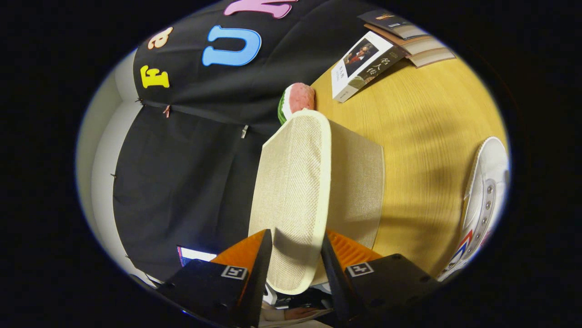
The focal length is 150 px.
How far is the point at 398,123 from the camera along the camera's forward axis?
8.69 inches

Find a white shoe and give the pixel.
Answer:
(484, 205)

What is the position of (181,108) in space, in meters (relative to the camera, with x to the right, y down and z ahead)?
(-0.996, -0.615, 0.913)

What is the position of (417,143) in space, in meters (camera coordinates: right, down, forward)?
(0.204, -0.051, 0.184)

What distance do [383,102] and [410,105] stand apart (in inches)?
2.78

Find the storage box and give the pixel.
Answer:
[359,187]

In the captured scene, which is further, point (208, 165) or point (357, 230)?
point (208, 165)

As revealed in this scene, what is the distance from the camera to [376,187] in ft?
0.711

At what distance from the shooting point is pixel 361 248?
0.092m

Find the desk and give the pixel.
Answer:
(423,136)

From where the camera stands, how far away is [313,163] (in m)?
0.144

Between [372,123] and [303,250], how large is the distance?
30.7 cm

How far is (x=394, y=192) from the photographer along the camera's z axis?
21.5 cm

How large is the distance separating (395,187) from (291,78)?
0.736m

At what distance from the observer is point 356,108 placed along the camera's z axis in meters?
0.334

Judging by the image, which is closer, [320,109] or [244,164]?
[320,109]

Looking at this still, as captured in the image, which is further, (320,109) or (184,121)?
(184,121)

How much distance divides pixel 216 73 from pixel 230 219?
3.588 feet

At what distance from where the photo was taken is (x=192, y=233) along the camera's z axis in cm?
78.7

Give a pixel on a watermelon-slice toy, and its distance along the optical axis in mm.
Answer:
(296, 101), 480 mm

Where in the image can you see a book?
[363,64]

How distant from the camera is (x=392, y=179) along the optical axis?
225 mm
